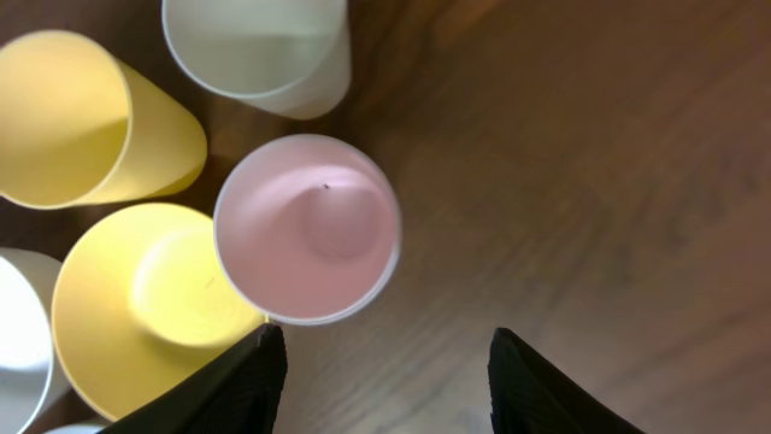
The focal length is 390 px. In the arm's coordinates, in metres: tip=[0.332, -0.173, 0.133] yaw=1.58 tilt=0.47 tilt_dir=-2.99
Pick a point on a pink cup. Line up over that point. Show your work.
Pink cup: at (306, 229)
Going straight down, the gripper lands at: (400, 281)
Error right in the image ≈ -0.057 m
Error up in the image ≈ 0.032 m
Image right, in the arm's axes = (cos(yaw), sin(yaw)) = (cos(1.58), sin(1.58)) = (-0.009, 1.000)
Image up, in the arm's axes = (-sin(yaw), cos(yaw)) = (-1.000, -0.009)
Move = error right · image right + error up · image up = -0.057 · (-0.009, 1.000) + 0.032 · (-1.000, -0.009) = (-0.031, -0.057) m
New position = tip + move = (0.332, -0.173) + (-0.031, -0.057) = (0.301, -0.230) m
Length of the move = √((-0.031)² + (-0.057)²) = 0.065 m
Lined up before the move (within 0.02 m)? 0.065 ≥ 0.02, so no
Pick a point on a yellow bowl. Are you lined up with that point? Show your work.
Yellow bowl: at (152, 295)
Going straight down, the gripper lands at: (400, 281)
Error right in the image ≈ -0.159 m
Error up in the image ≈ -0.012 m
Image right, in the arm's axes = (cos(yaw), sin(yaw)) = (cos(1.58), sin(1.58)) = (-0.009, 1.000)
Image up, in the arm's axes = (-sin(yaw), cos(yaw)) = (-1.000, -0.009)
Move = error right · image right + error up · image up = -0.159 · (-0.009, 1.000) + (-0.012) · (-1.000, -0.009) = (0.013, -0.159) m
New position = tip + move = (0.332, -0.173) + (0.013, -0.159) = (0.345, -0.332) m
Length of the move = √(0.013² + (-0.159)²) = 0.160 m
Lined up (within 0.02 m)? 0.160 ≥ 0.02, so no
